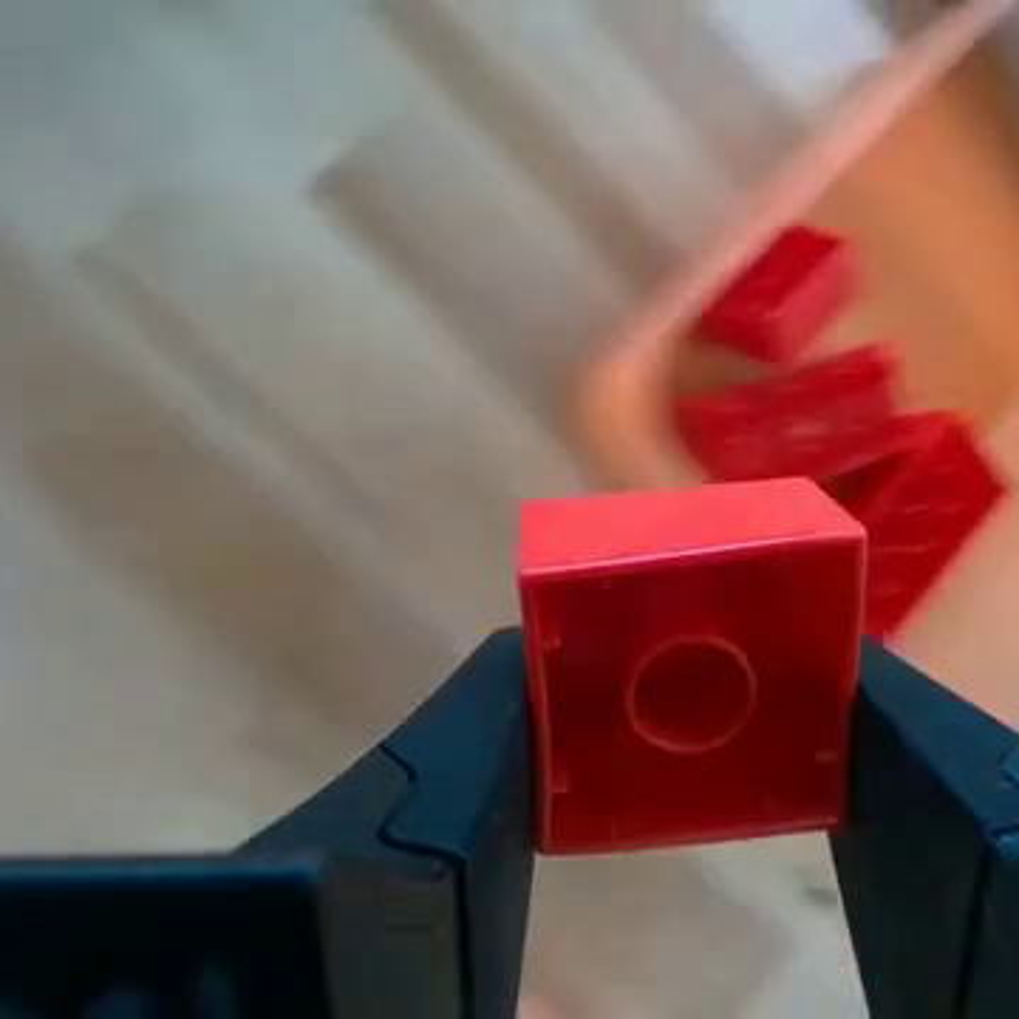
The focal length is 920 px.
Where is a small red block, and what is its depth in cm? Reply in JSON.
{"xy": [689, 584], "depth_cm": 8.6}
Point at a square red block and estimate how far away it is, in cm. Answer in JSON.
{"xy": [788, 425], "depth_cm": 24.0}
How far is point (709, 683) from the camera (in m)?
0.088
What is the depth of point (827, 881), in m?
0.282
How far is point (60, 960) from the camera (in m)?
0.036
